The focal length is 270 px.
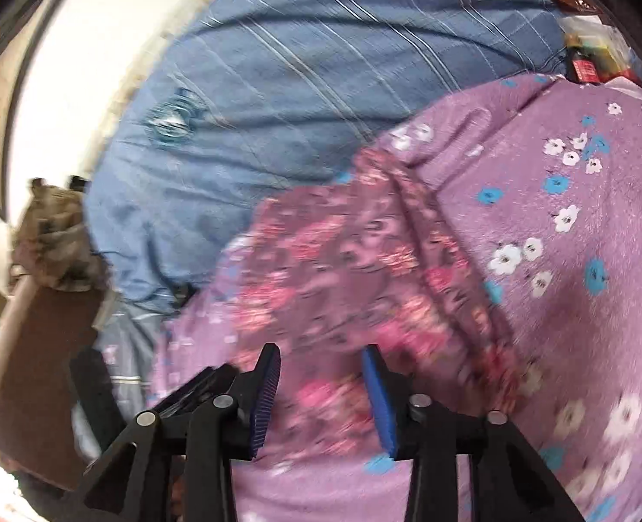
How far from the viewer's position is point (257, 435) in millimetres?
67

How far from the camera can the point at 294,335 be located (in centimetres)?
18.8

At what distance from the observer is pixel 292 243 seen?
0.27 meters

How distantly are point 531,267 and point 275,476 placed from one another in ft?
0.84

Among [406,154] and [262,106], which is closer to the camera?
[406,154]

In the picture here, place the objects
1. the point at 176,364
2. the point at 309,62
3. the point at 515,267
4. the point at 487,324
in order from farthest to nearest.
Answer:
the point at 176,364, the point at 309,62, the point at 515,267, the point at 487,324

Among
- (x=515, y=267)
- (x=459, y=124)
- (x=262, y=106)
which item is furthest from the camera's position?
(x=262, y=106)

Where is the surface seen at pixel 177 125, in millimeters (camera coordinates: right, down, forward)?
(-254, -248, 382)

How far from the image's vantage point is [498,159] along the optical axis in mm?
206

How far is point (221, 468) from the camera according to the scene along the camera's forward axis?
4.6 cm

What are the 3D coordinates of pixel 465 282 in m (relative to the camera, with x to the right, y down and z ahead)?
(0.090, 0.012, 0.149)

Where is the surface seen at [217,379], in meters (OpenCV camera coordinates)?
(-0.078, 0.087, 0.173)

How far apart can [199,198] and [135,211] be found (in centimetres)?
21.8

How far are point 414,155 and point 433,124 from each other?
0.155ft

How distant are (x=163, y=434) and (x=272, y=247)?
9.09 inches

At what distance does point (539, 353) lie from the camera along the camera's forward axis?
11.0 centimetres

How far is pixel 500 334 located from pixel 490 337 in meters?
0.01

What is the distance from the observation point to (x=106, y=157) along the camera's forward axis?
0.46 metres

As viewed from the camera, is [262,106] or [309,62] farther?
[262,106]

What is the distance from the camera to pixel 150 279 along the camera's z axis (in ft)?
1.81

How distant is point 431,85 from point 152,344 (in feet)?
2.39

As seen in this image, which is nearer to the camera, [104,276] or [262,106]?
[262,106]

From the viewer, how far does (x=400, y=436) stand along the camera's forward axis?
2.36 inches
